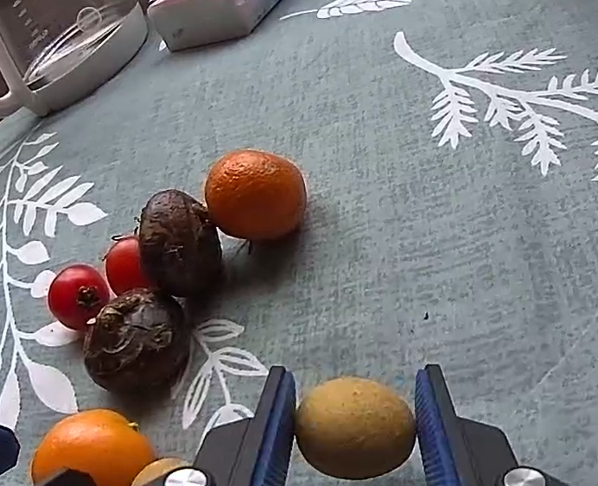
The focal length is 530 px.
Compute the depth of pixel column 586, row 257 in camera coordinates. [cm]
Approximately 14.8 cm.
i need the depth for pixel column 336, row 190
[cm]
Around 21.9 cm.
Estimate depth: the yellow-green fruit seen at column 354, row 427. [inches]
Maybe 4.3 in.
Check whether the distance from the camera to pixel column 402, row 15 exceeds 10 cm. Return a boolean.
True
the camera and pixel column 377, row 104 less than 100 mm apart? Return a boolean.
False
